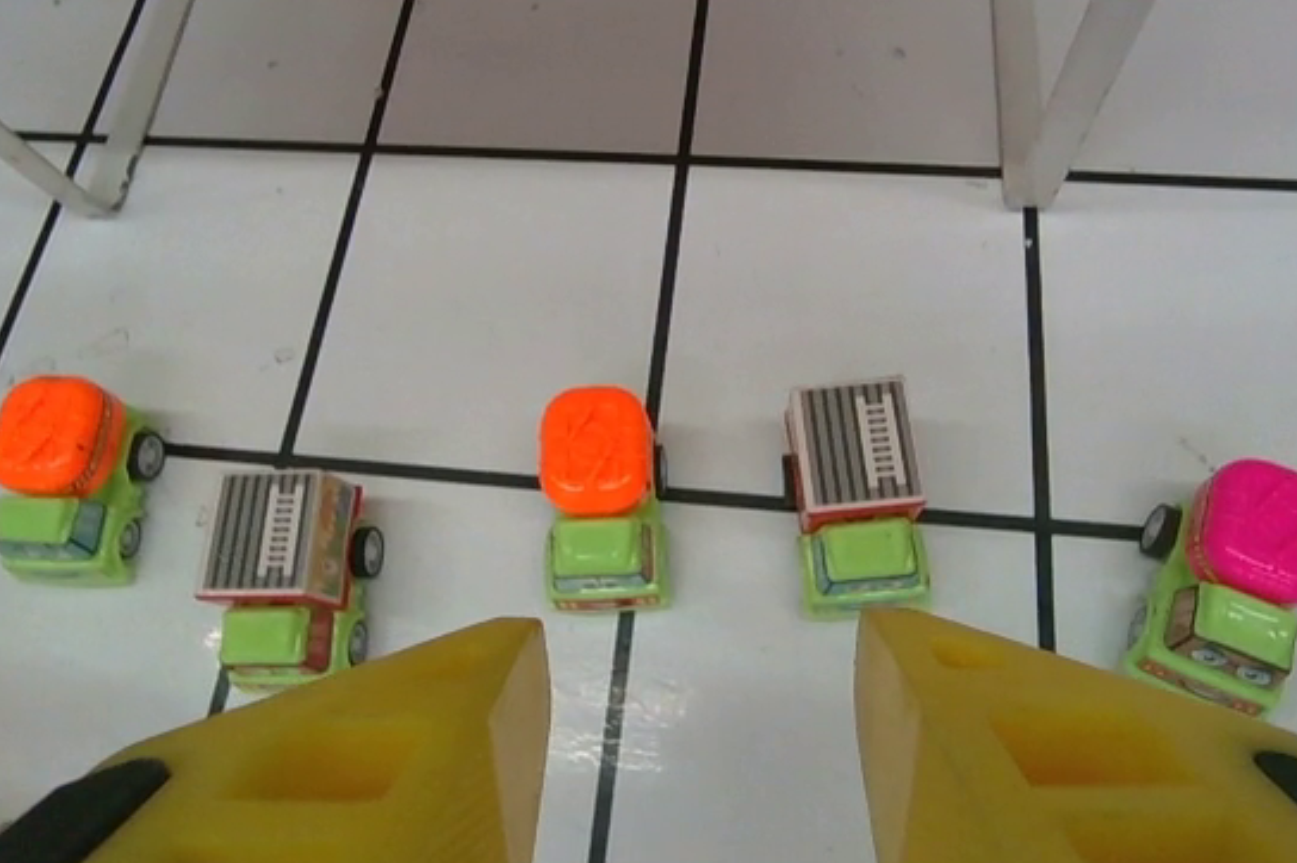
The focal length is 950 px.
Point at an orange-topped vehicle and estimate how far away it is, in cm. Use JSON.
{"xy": [77, 456], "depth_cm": 22.8}
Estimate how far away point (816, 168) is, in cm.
27.6
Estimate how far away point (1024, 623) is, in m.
0.22
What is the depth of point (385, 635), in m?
0.24
